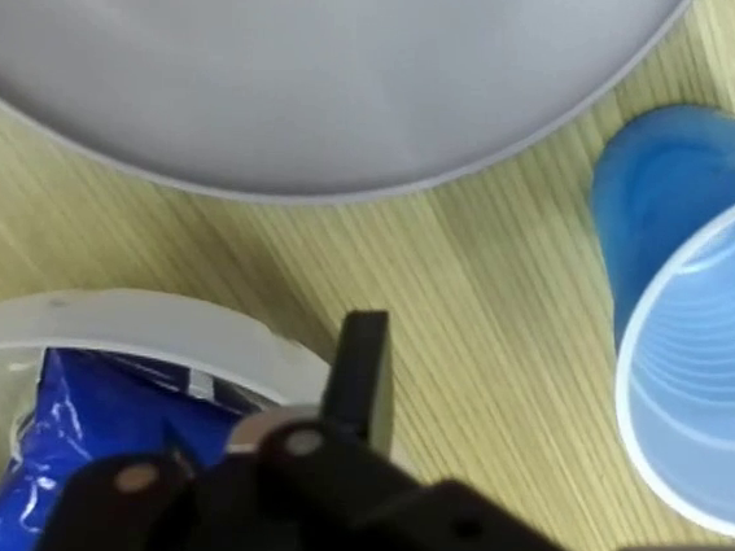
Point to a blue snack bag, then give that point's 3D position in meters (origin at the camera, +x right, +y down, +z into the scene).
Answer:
(7, 546), at (-0.100, 0.076, 0.283)

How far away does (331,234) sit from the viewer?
1.040 ft

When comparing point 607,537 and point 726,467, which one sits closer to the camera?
point 726,467

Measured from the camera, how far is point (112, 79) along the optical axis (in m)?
0.292

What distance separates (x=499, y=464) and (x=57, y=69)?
20.6cm

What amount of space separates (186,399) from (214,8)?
0.373ft

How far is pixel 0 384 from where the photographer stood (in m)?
0.343

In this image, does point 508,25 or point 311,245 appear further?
point 311,245

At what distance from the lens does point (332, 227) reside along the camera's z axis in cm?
31.6

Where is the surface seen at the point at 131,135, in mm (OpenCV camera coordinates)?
(-71, -43, 299)

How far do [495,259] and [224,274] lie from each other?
0.091 metres

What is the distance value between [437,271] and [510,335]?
3.6 centimetres

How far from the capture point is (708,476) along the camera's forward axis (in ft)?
0.726

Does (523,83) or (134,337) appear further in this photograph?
(523,83)

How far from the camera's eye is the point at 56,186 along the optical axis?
312 mm

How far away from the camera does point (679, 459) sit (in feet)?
0.726

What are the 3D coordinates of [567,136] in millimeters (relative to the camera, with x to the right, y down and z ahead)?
(64, -45, 299)

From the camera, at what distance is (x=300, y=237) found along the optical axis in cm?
31.8
